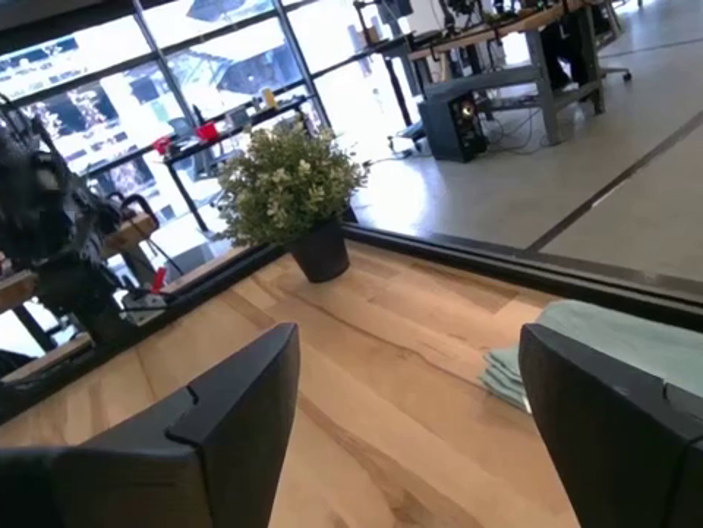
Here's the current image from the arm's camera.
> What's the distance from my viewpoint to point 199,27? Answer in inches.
141.5 in
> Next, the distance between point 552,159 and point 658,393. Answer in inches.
112.9 in
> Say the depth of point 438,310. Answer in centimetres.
49.7 cm
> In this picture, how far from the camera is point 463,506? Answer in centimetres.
29.8 cm
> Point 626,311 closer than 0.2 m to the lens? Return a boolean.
false
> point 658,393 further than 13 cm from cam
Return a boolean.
false
